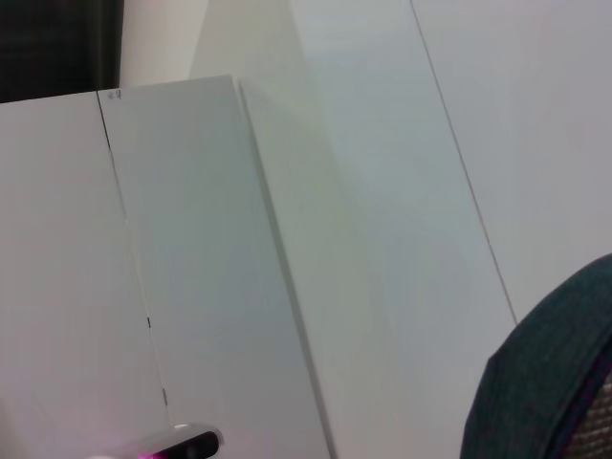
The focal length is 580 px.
The distance from the camera to the spot at pixel (x=372, y=61) is 0.9 m.
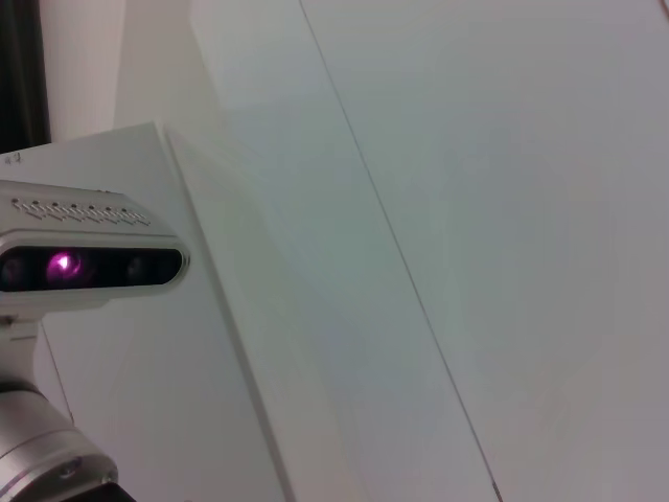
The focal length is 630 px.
The distance from the camera to the spot at pixel (x=45, y=78) is 3.2 m.
